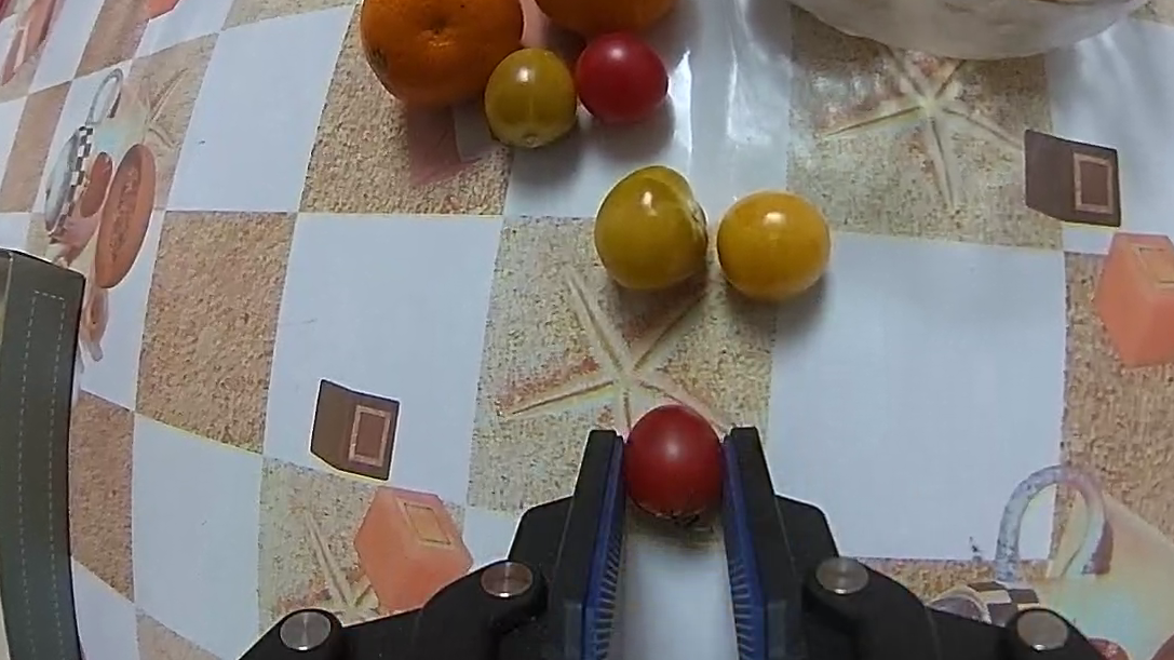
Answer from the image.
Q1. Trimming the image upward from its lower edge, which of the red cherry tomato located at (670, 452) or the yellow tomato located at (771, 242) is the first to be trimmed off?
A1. the red cherry tomato

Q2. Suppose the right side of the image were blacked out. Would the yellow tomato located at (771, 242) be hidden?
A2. yes

